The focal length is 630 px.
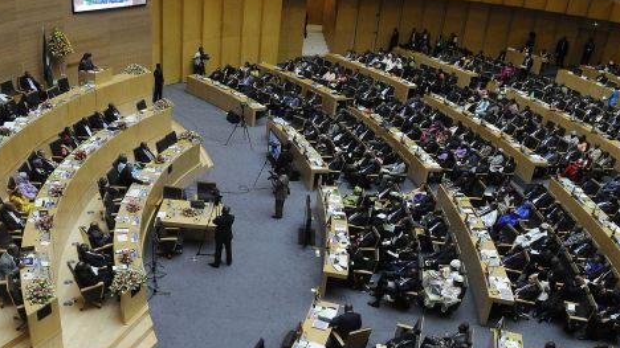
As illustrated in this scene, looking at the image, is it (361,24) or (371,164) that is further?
(361,24)

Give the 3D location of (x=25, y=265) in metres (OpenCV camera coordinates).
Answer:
(-4.25, 1.37, 9.31)

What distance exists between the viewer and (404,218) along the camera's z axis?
43.5ft

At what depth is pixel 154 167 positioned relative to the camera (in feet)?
45.9

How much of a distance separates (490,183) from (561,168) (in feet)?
6.54

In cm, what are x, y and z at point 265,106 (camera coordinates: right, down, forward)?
(-143, -218, 2032)

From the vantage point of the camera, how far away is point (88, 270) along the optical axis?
32.2ft

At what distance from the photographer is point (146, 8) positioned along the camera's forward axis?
2095cm

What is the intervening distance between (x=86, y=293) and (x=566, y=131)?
50.5 feet

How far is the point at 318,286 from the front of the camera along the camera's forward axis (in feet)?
39.4

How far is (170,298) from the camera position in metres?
11.2

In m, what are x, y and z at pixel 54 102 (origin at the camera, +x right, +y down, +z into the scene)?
(-6.34, -1.78, 15.40)

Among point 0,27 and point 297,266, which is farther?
point 0,27

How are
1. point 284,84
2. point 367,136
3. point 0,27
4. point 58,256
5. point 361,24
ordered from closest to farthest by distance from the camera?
point 58,256, point 0,27, point 367,136, point 284,84, point 361,24

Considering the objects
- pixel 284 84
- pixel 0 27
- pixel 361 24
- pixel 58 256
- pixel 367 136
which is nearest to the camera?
pixel 58 256

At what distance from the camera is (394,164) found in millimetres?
16470

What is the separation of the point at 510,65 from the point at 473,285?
15.9 meters

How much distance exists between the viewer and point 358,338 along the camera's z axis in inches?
380

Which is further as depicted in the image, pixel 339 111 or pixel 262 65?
pixel 262 65

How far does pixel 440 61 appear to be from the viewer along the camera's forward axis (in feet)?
85.1

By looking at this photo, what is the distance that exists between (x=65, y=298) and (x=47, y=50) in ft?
29.9

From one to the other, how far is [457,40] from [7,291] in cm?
2546

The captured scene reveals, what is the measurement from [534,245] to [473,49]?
19861mm
